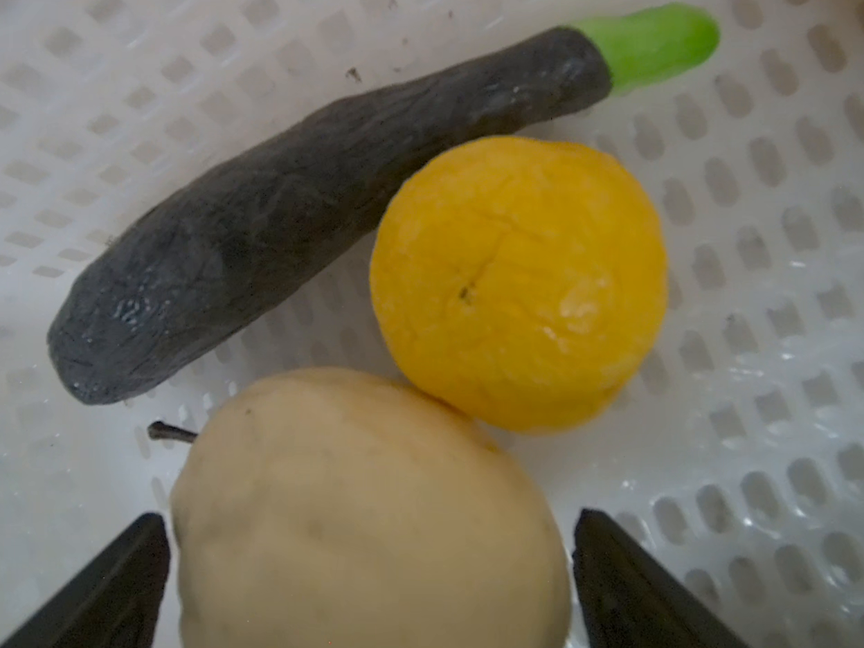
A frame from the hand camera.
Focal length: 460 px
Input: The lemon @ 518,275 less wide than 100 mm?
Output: Yes
